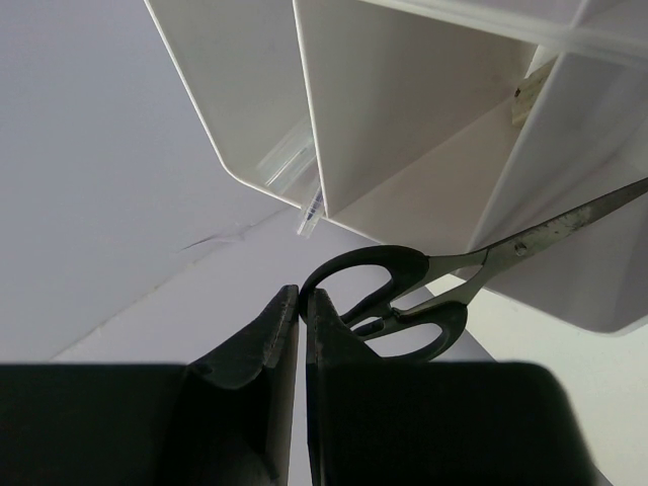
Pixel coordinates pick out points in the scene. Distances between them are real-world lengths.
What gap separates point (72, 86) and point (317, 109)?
236 millimetres

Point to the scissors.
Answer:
(405, 296)

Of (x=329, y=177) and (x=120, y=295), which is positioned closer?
(x=329, y=177)

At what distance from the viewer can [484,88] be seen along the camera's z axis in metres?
0.169

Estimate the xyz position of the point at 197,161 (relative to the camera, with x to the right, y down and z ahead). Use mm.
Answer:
(-118, -85, 381)

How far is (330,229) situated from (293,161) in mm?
352

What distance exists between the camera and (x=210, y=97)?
144 mm

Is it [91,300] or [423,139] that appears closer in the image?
[423,139]

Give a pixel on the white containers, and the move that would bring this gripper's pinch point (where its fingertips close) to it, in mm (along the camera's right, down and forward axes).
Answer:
[405, 111], offset (36, -67, -6)

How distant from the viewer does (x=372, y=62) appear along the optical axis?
11.5 cm

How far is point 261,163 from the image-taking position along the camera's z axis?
15.6 centimetres

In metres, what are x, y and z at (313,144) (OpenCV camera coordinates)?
(-0.003, -0.039, 0.148)

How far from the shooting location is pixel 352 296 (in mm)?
459

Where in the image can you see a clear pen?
(289,167)

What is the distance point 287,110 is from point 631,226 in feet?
0.445

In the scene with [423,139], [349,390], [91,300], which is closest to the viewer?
[349,390]

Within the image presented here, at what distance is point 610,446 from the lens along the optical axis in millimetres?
294

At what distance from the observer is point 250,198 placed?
1.546 ft

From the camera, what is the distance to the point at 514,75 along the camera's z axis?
0.173 metres

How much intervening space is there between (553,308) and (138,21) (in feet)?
0.974
